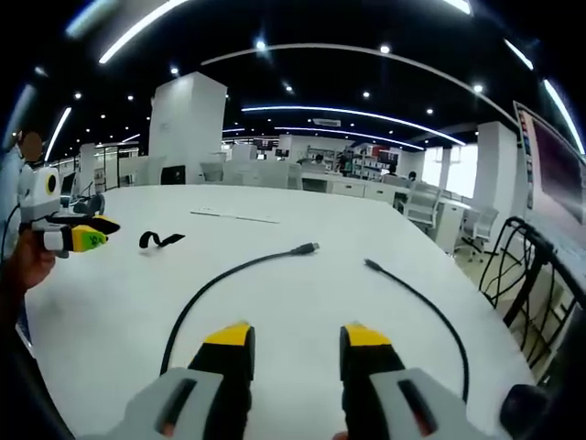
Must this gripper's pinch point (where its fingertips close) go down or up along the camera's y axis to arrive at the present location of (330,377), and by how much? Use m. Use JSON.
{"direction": "down", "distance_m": 0.066}

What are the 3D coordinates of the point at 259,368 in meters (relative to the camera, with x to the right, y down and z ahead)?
(-0.030, 0.115, 0.133)

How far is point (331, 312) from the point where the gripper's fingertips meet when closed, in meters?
0.093

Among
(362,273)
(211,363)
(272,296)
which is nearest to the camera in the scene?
(211,363)

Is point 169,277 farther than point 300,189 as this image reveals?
No

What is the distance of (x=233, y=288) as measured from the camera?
0.774 feet

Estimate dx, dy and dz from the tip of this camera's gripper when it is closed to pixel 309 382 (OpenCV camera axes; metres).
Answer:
(0.001, 0.066, -0.006)

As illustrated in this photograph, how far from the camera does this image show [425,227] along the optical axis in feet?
7.851

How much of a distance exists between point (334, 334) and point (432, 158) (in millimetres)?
6972

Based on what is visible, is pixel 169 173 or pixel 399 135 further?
pixel 399 135

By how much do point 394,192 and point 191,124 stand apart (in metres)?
3.116

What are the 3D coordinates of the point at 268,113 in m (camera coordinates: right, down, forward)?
(-0.813, -3.712, 5.089)

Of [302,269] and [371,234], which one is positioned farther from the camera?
[371,234]

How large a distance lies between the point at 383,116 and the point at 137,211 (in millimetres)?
5496

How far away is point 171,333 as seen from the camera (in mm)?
144

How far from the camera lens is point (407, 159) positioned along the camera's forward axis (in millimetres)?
5251

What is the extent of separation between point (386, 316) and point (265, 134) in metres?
6.145

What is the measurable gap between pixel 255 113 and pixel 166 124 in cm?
351.4

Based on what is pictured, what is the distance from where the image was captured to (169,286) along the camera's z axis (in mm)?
215

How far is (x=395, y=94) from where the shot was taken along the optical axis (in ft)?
9.514

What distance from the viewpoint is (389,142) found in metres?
5.170

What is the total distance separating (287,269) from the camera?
0.959 ft

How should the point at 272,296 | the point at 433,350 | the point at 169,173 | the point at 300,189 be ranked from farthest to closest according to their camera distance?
1. the point at 169,173
2. the point at 300,189
3. the point at 272,296
4. the point at 433,350

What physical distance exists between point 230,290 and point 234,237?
17.8 cm

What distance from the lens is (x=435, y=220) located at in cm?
205.7

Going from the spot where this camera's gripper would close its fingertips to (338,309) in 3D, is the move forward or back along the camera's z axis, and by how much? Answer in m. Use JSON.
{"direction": "forward", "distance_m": 0.084}

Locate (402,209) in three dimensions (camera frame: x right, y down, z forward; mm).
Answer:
(1384, -306, 2195)
